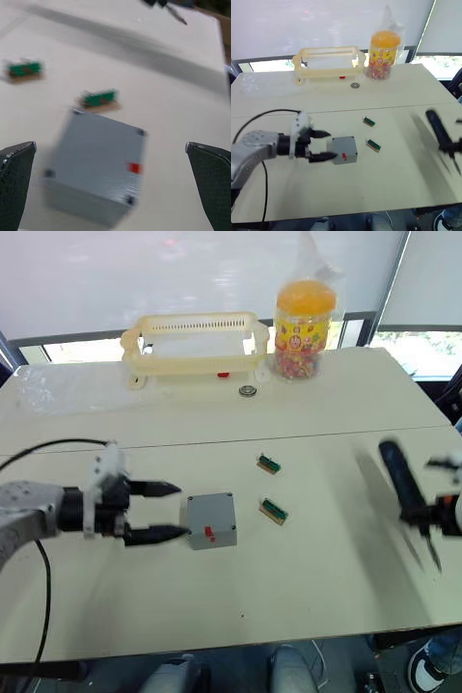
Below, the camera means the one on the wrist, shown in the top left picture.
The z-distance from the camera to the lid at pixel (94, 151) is 17.6 centimetres.
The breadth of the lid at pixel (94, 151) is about 6.7 centimetres.
